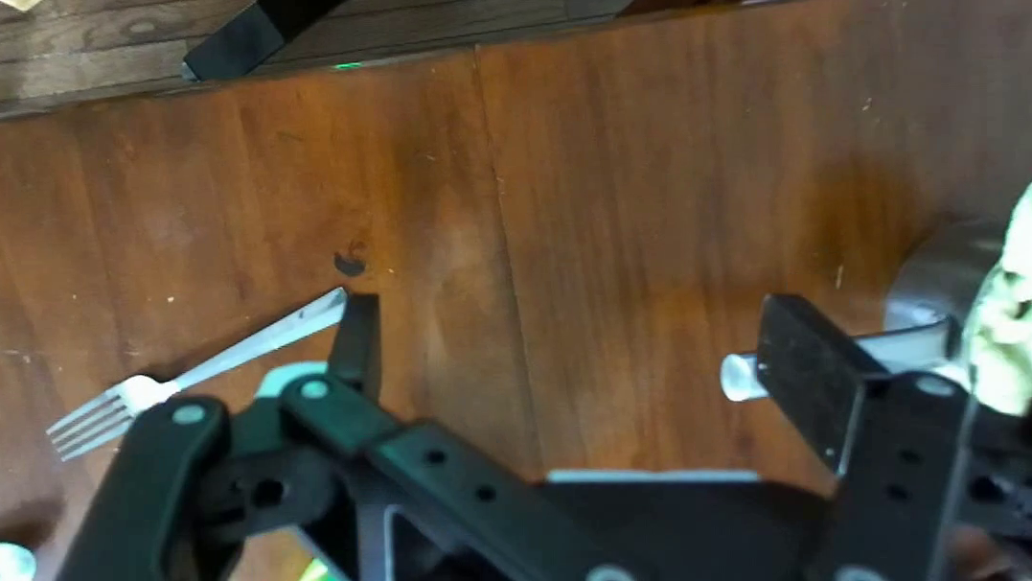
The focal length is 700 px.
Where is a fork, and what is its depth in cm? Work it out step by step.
Position in the image: (206, 375)
Endpoints: (52, 444), (347, 291)
Apparent size = √((347 - 52)² + (444 - 291)²) = 332 px
True size ≈ 19.7 cm
Distance from the camera = focal length × true size / apparent size = 700 × 19.7 / 332 = 41.5 cm
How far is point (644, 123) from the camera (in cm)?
43.8
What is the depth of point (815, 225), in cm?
46.2
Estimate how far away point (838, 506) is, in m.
0.080
